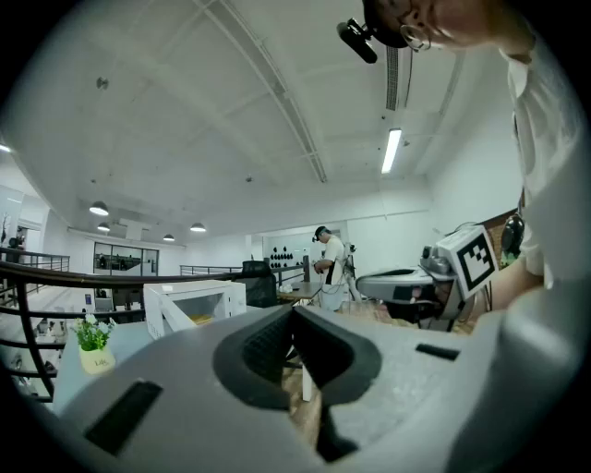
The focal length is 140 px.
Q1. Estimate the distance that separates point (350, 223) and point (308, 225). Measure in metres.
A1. about 1.18 metres

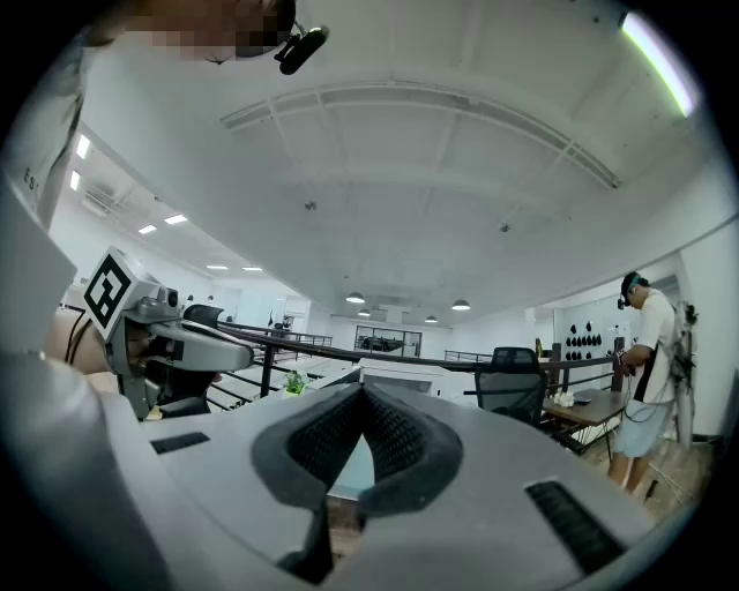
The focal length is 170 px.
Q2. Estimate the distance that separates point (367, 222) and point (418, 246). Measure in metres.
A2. about 1.37 metres

